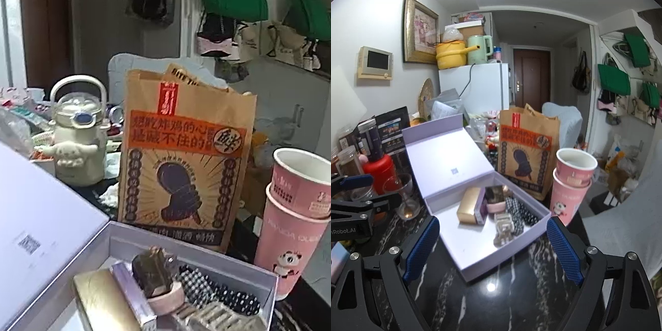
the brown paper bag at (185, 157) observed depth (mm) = 414
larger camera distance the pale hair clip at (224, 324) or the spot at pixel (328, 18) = spot at pixel (328, 18)
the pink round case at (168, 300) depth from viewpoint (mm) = 338
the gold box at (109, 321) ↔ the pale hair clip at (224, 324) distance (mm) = 111
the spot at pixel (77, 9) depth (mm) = 3580
